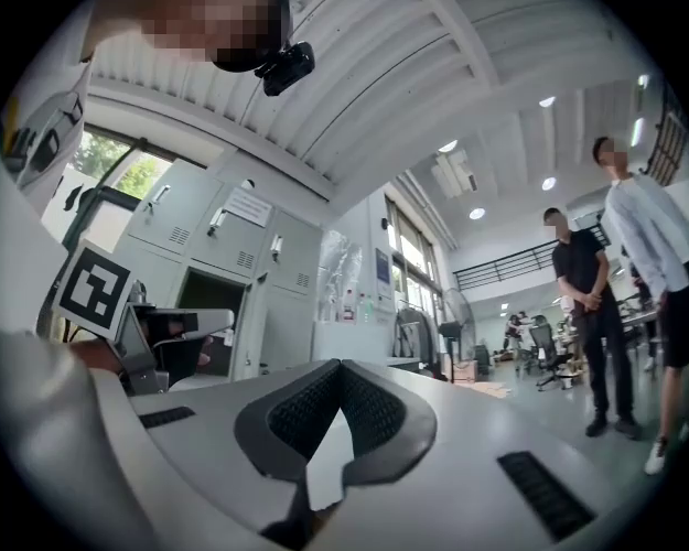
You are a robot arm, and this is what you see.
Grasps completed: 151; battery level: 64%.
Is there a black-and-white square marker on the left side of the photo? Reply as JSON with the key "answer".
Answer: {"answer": "yes"}
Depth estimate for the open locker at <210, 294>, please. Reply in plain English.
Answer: It's 749 mm away.
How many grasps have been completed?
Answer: 151 grasps have been completed.
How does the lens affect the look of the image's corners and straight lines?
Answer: The wide fisheye lens darkens the corners and makes straight lines look curved.
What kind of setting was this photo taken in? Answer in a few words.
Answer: An indoor workshop or office
